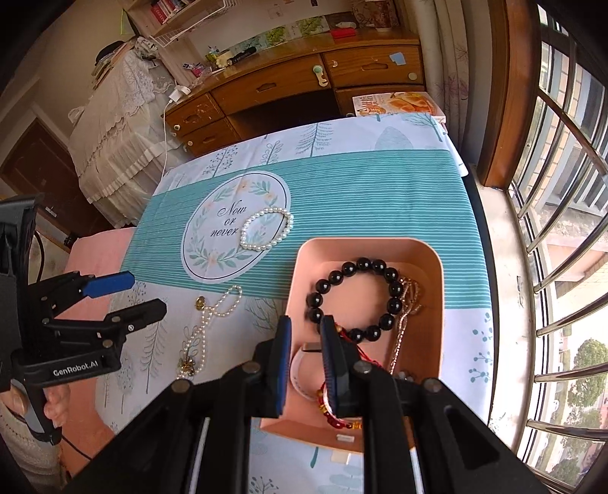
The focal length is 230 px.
**What's the depth of pixel (364, 399) in this frame? Report lengths in centimetres. A rough figure will do. Leave out the unit.**
7

**What's the depth of pixel (141, 144) in this frame? Report lengths in centimetres. A rough figure will do. Leave out the unit.**
91

**What's the depth of pixel (320, 301) in this frame? Report lengths in centimetres. A rough figure will do. Leave out the unit.**
22

**What's the depth of pixel (156, 279) in this frame? Report lengths in centimetres. A rough figure will do. Leave out the unit.**
35

